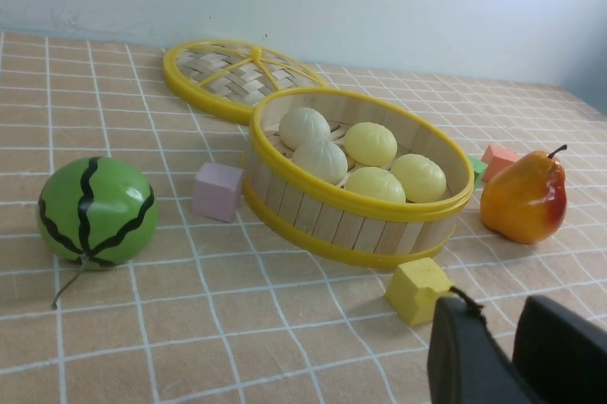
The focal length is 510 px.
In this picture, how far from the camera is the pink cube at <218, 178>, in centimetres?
42.5 cm
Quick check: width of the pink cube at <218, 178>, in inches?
1.5 in
